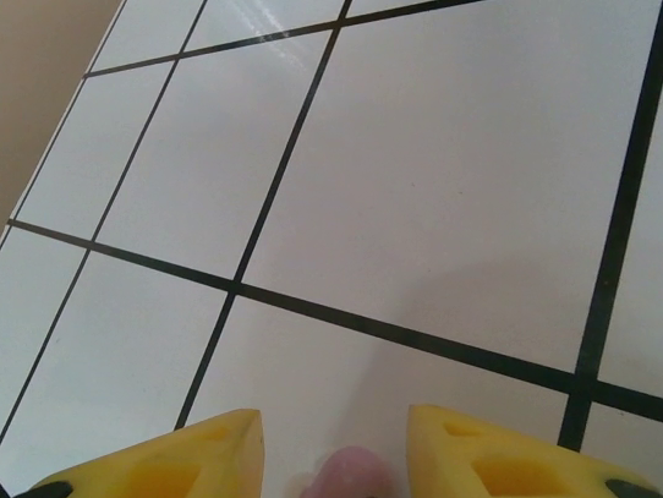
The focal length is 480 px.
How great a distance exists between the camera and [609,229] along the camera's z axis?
0.097 meters

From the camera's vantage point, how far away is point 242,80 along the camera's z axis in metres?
0.194

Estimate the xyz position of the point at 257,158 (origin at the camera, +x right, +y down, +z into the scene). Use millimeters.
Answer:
(-26, -32, 169)

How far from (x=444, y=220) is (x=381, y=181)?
0.95 inches

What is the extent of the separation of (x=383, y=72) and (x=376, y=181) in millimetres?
39

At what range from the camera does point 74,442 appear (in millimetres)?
167

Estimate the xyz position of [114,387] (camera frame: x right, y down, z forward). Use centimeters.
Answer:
(-7.6, 4.8, 16.6)

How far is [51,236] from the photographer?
23.9cm

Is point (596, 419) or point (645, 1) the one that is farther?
point (645, 1)

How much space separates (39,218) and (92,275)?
82 millimetres

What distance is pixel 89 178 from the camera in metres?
0.240

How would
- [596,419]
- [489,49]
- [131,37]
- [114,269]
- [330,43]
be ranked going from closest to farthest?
[596,419] → [489,49] → [330,43] → [114,269] → [131,37]

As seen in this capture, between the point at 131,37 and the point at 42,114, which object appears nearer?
the point at 131,37

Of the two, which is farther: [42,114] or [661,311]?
[42,114]

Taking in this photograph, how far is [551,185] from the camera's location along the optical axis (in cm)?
10.7

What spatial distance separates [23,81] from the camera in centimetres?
34.2

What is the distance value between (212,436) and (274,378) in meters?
0.051

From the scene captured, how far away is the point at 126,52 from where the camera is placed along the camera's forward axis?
0.275 metres

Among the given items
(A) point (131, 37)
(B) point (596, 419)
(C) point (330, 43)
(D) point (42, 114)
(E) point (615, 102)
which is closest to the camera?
(B) point (596, 419)

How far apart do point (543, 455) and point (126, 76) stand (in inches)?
10.60

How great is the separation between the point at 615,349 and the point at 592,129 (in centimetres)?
4.9

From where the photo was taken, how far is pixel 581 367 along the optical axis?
9.0 centimetres

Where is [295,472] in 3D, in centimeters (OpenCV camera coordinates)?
(-0.9, 5.4, 11.5)
